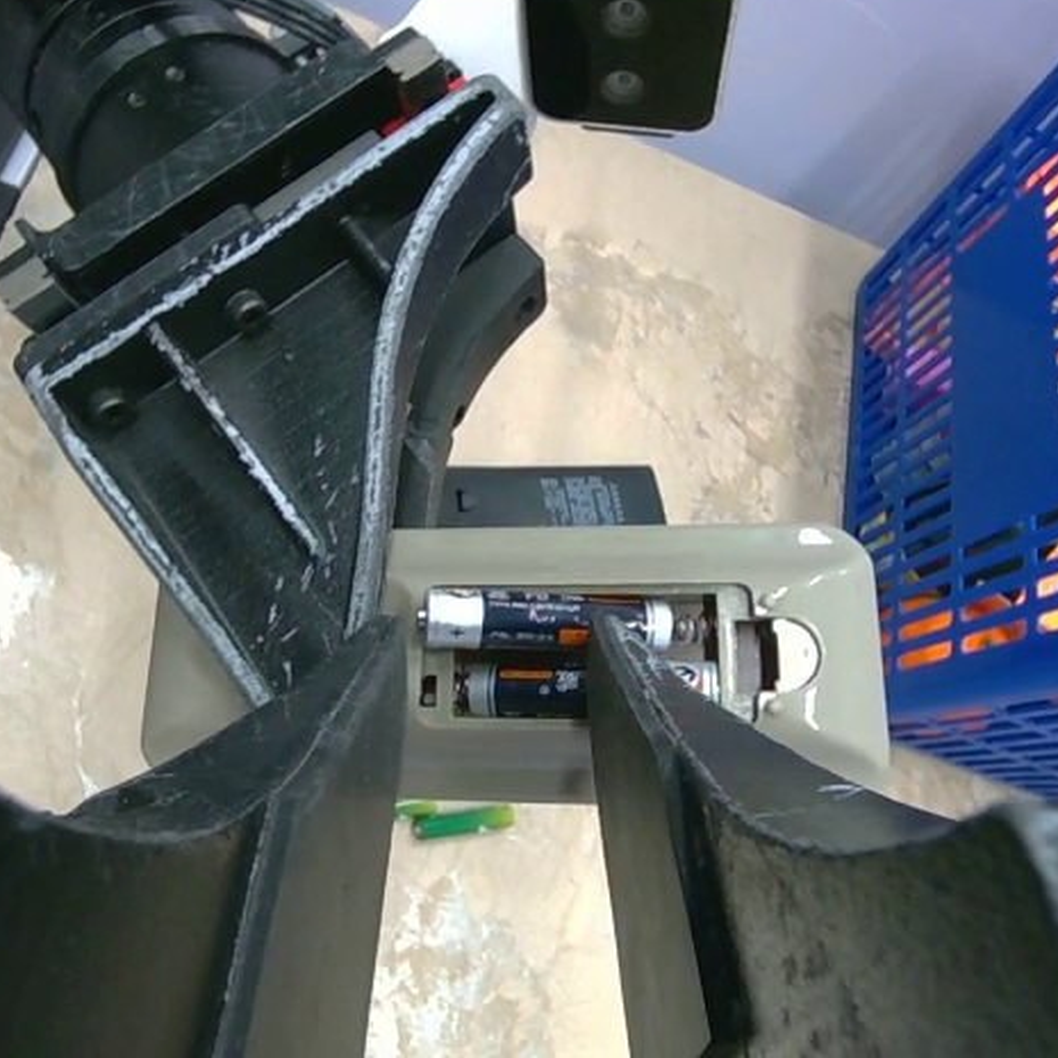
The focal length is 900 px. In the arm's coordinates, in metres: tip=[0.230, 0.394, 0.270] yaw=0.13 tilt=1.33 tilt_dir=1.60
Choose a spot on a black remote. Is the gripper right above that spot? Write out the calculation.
Black remote: at (551, 497)
Where the gripper would land: (489, 634)
Offset right in the image ≈ 0.123 m
Offset up in the image ≈ 0.156 m
Image right, in the arm's axes = (cos(yaw), sin(yaw)) = (cos(0.13), sin(0.13)) = (0.992, 0.130)
Image up, in the arm's axes = (-sin(yaw), cos(yaw)) = (-0.130, 0.992)
Move = offset right × image right + offset up × image up = 0.123 × (0.992, 0.130) + 0.156 × (-0.130, 0.992) = (0.102, 0.171) m
Target = tip + move = (0.230, 0.394) + (0.102, 0.171) = (0.332, 0.565) m
Distance to move = √(0.102² + 0.171²) = 0.199 m
Lined up (within 0.02 m)? 0.199 ≥ 0.02, so no
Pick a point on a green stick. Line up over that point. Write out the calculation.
Green stick: at (458, 820)
Where the gripper would land: (489, 634)
Offset right in the image ≈ 0.083 m (measured in the arm's xy plane; from this camera angle, the point appears left of the landing spot)
Offset up in the image ≈ 0.000 m
Image right, in the arm's axes = (cos(yaw), sin(yaw)) = (cos(0.13), sin(0.13)) = (0.992, 0.130)
Image up, in the arm's axes = (-sin(yaw), cos(yaw)) = (-0.130, 0.992)
Move = offset right × image right + offset up × image up = 0.083 × (0.992, 0.130) + 0.000 × (-0.130, 0.992) = (0.082, 0.011) m
Target = tip + move = (0.230, 0.394) + (0.082, 0.011) = (0.312, 0.405) m
Distance to move = √(0.082² + 0.011²) = 0.083 m
Already lined up (within 0.02 m)? 0.083 ≥ 0.02, so no
